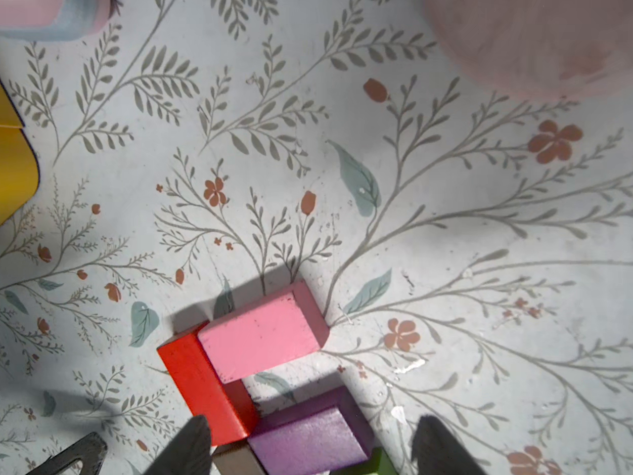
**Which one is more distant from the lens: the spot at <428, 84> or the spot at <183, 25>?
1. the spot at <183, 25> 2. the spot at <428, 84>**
1

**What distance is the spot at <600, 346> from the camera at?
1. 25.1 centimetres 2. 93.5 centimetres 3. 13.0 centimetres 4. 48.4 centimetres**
3

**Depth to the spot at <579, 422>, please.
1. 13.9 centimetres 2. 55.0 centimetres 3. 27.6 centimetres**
1

